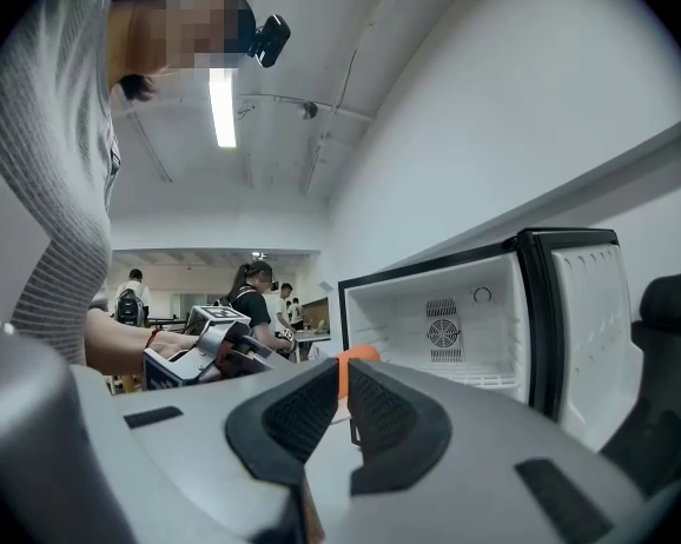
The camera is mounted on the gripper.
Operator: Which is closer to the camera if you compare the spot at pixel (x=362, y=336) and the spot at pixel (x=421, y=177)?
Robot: the spot at pixel (x=362, y=336)
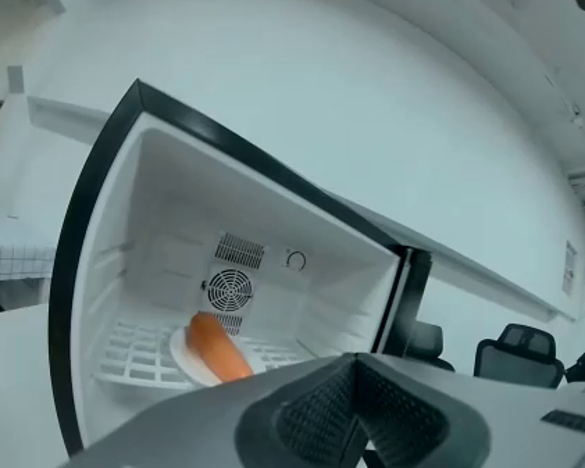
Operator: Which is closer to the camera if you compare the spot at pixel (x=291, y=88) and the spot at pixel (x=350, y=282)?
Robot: the spot at pixel (x=350, y=282)
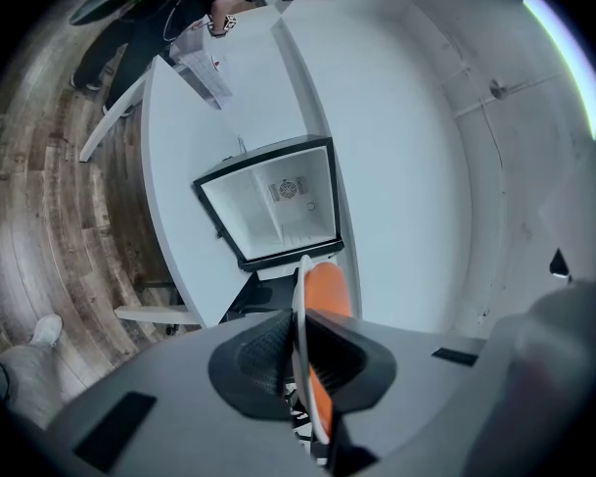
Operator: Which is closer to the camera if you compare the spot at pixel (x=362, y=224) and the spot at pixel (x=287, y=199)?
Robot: the spot at pixel (x=287, y=199)
